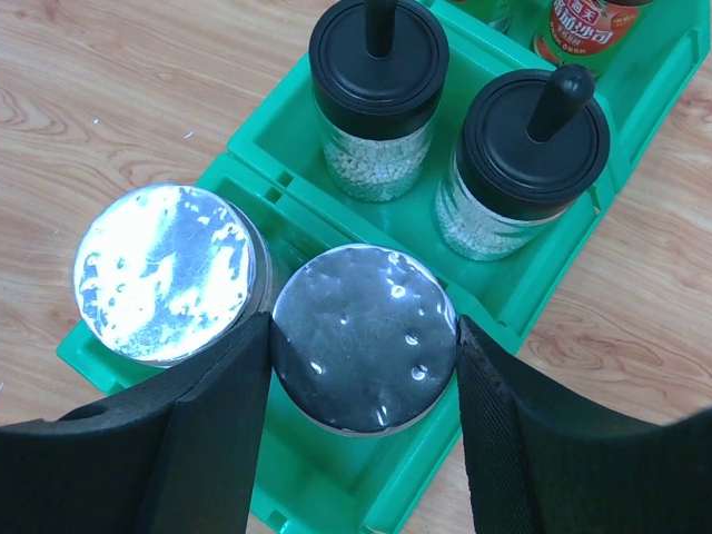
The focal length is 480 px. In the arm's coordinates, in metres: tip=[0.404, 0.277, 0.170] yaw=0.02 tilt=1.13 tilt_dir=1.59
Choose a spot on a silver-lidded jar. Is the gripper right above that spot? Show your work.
Silver-lidded jar: at (175, 273)
Going straight down, the gripper lands at: (362, 326)
Gap right in the image ≈ -0.057 m
Gap up in the image ≈ 0.015 m
Image right, in the arm's axes = (cos(yaw), sin(yaw)) = (cos(0.02), sin(0.02)) = (1.000, 0.020)
Image up, in the arm's axes = (-sin(yaw), cos(yaw)) = (-0.020, 1.000)
Move = gap right × image right + gap up × image up = -0.057 × (1.000, 0.020) + 0.015 × (-0.020, 1.000) = (-0.057, 0.014) m
Goal = tip + move = (0.404, 0.277) + (-0.057, 0.014) = (0.347, 0.291) m
Length of the move = √((-0.057)² + 0.014²) = 0.059 m
Lined up (within 0.02 m)? 0.059 ≥ 0.02, so no
